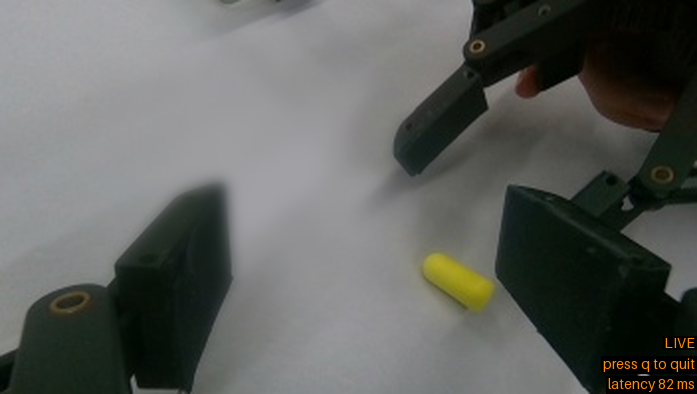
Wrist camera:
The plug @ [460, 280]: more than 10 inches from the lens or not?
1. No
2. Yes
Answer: 1. No
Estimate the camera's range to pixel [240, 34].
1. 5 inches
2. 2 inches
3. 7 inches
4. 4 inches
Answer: 3. 7 inches
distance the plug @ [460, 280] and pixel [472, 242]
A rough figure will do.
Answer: 1 inch
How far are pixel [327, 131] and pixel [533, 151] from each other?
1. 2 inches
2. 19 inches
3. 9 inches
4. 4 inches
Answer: 4. 4 inches
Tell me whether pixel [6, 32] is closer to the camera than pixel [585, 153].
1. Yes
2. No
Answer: 1. Yes
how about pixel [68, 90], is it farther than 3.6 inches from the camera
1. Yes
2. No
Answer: 1. Yes
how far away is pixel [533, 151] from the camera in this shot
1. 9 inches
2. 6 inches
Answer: 1. 9 inches
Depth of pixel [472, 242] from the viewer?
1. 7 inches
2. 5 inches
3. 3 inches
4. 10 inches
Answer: 1. 7 inches
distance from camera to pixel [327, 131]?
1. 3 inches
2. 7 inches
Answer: 2. 7 inches
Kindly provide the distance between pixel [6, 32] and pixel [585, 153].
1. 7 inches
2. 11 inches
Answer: 2. 11 inches
